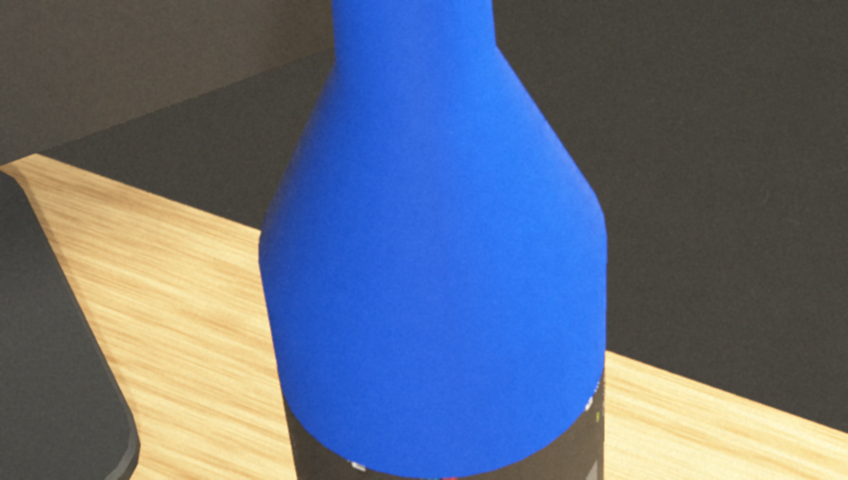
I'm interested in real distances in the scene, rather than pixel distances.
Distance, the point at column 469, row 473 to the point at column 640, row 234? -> 138.5 cm
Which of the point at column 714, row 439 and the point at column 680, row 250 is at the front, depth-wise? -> The point at column 714, row 439
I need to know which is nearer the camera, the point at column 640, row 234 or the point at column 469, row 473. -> The point at column 469, row 473
